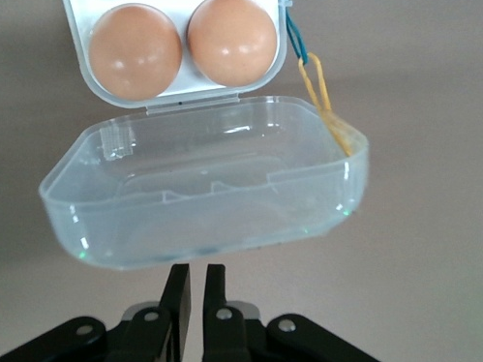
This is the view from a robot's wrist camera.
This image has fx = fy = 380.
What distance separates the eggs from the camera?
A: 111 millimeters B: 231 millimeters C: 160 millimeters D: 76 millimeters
C: 160 millimeters

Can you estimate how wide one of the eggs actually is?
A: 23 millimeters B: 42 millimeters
B: 42 millimeters

